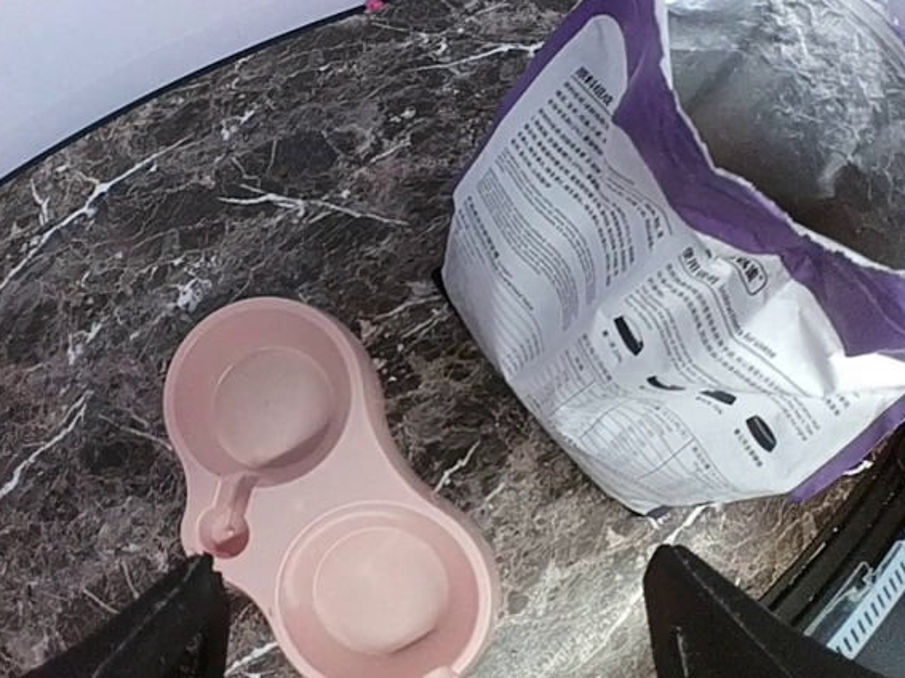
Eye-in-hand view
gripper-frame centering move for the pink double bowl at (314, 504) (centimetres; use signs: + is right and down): (-7.2, 15.7)
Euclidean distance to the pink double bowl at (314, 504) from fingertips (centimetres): 24.5
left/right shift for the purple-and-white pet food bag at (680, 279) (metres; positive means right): 0.090
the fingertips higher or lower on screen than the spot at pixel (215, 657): higher
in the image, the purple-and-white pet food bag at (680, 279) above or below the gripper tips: above
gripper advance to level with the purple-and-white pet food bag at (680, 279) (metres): 0.111
